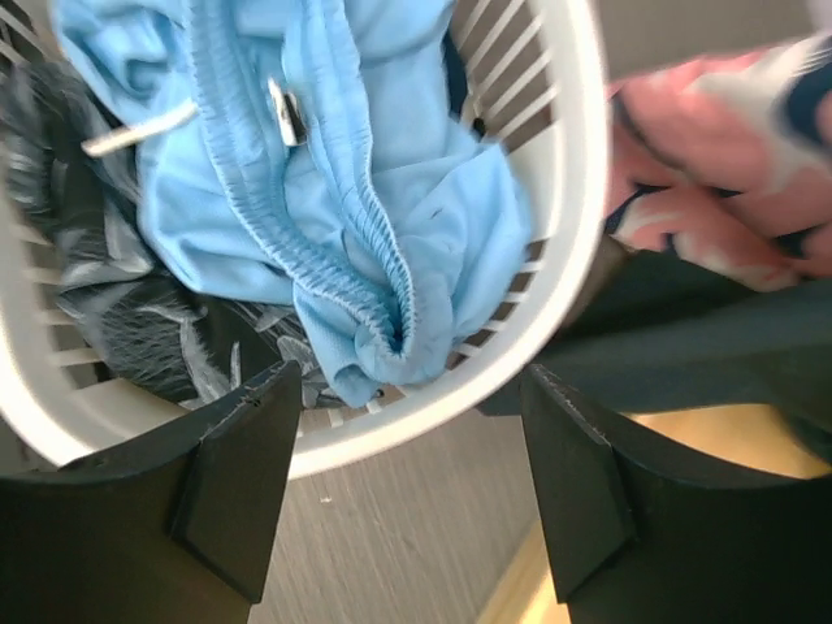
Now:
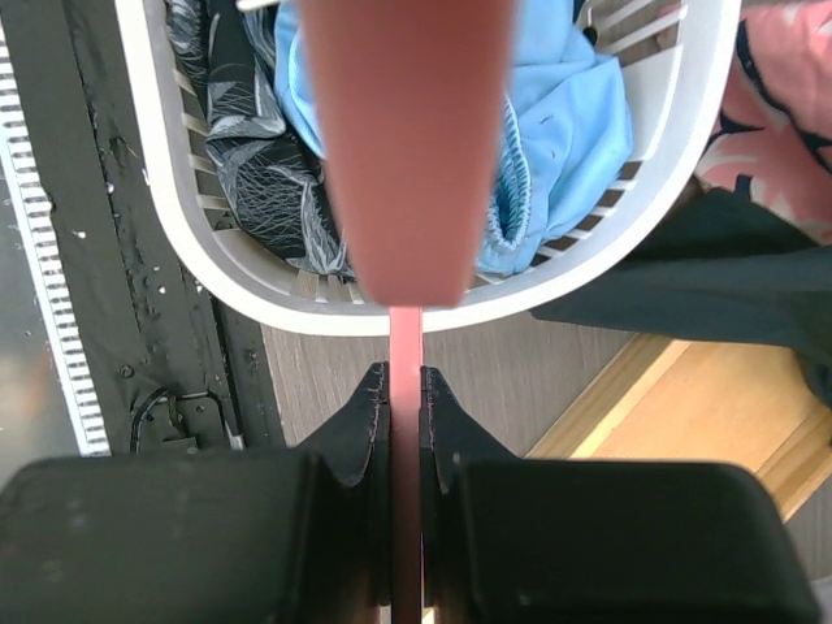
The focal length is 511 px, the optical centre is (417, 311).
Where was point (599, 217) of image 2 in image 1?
[514, 304]
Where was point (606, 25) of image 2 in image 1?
[491, 114]
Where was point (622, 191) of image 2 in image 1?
[532, 273]
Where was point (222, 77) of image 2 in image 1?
[73, 225]
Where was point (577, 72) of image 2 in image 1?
[462, 162]
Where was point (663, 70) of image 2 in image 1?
[548, 149]
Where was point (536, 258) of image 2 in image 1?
[453, 359]
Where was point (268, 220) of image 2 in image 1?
[150, 365]
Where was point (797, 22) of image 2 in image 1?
[662, 87]
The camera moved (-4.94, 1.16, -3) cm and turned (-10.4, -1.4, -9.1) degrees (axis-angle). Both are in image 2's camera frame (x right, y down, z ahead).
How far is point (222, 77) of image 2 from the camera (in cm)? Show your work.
Same point in image 1: (73, 225)
Lens distortion: small
Corrected for the turn = (73, 225) rotated by (10.4, 1.4, 9.1) degrees = (97, 72)
Disparity in x = 97 - 222 = -125 px
Pixels from centre = 97 - 417 = -320 px
Depth = (focal length * move right - pixels from centre * move ahead) / disparity = (511 * (-4.94) - (-320) * (-3)) / (-125) = (-2524.34 - 960) / (-125) = -3484.34 / (-125) = 27.9 cm
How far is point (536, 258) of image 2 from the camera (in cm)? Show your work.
Same point in image 1: (453, 359)
Lens distortion: small
Corrected for the turn = (453, 359) rotated by (10.4, 1.4, 9.1) degrees = (465, 272)
Disparity in x = 465 - 536 = -71 px
Pixels from centre = 465 - 417 = 48 px
Depth = (focal length * move right - pixels from centre * move ahead) / disparity = (511 * (-4.94) - 48 * (-3)) / (-71) = (-2524.34 - (-144)) / (-71) = -2380.34 / (-71) = 33.5 cm
